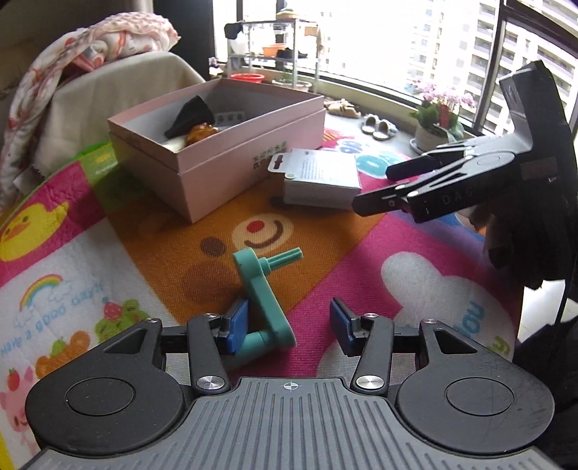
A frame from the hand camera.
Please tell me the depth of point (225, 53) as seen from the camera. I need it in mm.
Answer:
2777 mm.
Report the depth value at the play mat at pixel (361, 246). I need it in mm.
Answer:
206 mm.
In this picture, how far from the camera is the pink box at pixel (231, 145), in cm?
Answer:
21.2 cm.
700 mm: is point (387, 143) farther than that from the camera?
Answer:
Yes.
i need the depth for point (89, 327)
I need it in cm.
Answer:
14.5 cm.
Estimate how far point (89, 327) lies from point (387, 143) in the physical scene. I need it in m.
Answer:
1.782 m.
